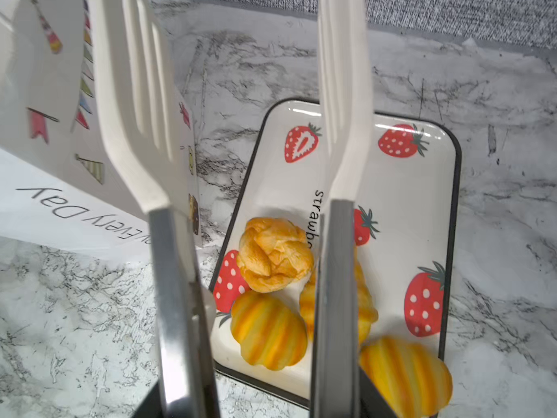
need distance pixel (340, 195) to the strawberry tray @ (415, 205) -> 33.4 centimeters
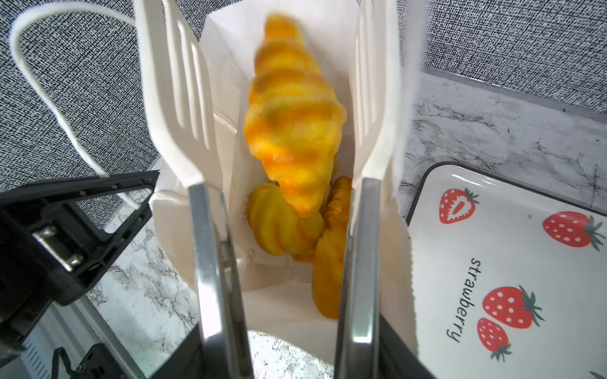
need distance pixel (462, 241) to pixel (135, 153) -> 68.5 centimeters
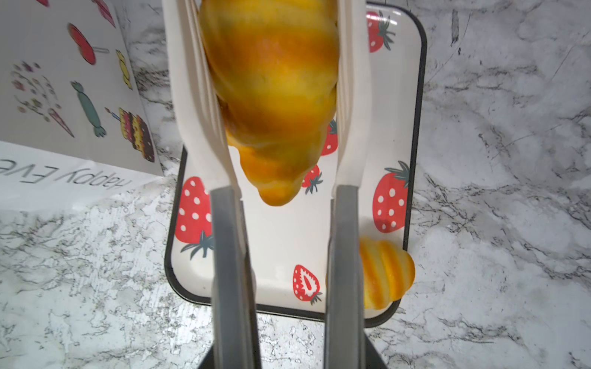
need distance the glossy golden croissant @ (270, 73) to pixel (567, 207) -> 41.3 centimeters
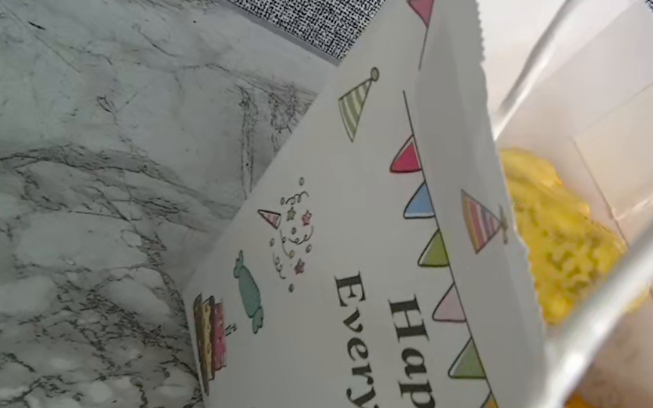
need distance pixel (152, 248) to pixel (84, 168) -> 5.8 centimeters
